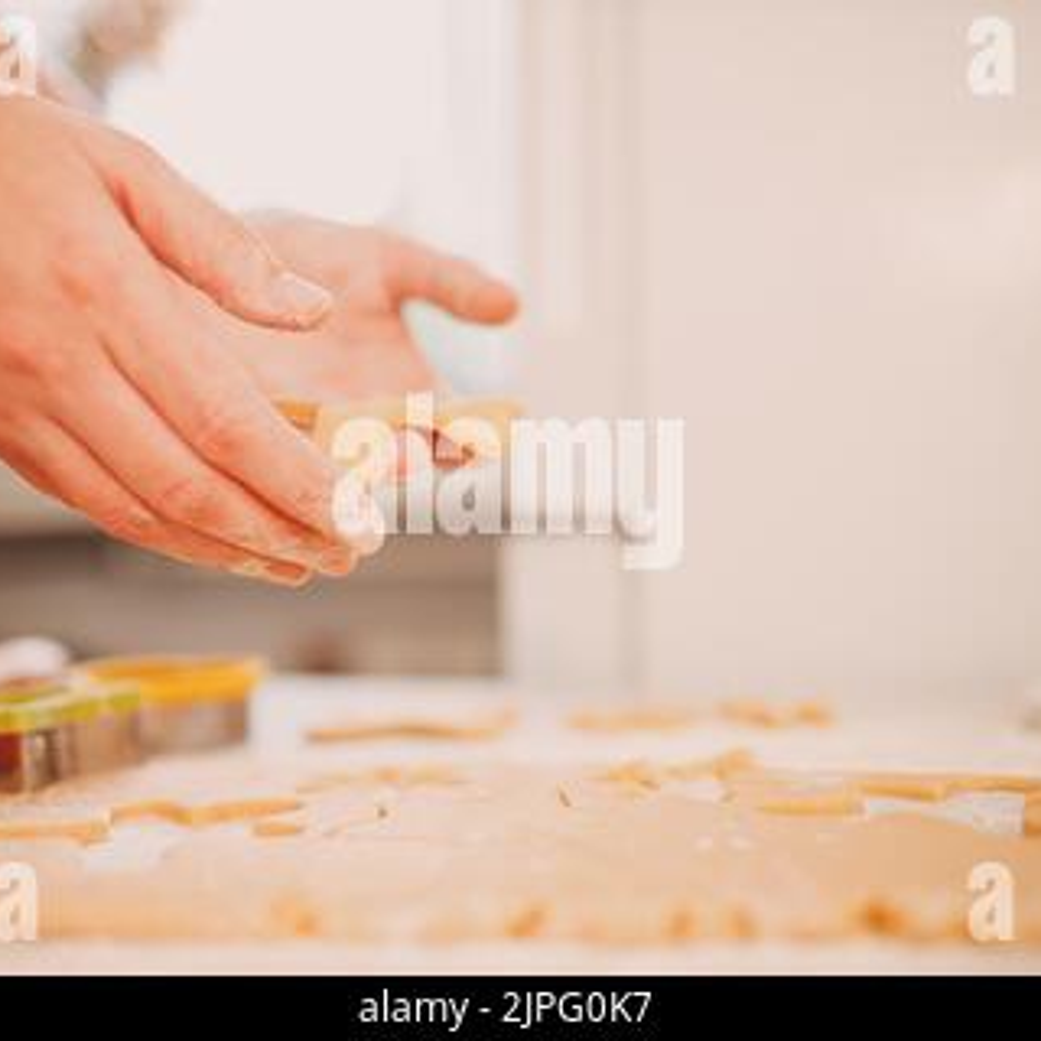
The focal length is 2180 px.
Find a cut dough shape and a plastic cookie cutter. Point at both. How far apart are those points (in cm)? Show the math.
Cut dough shape: pixel (414, 730), depth ≈ 72.8 cm
Plastic cookie cutter: pixel (8, 736), depth ≈ 63.2 cm
Difference across the image ≈ 11.4 cm
Depth difference = 72.8 - 63.2 = 9.6 cm
Distance = √(difference across the image² + depth difference²) = √(11.4² + 9.6²) = 14.9 cm
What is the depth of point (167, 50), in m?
0.70
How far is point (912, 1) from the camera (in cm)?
78.6
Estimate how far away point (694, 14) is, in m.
0.82
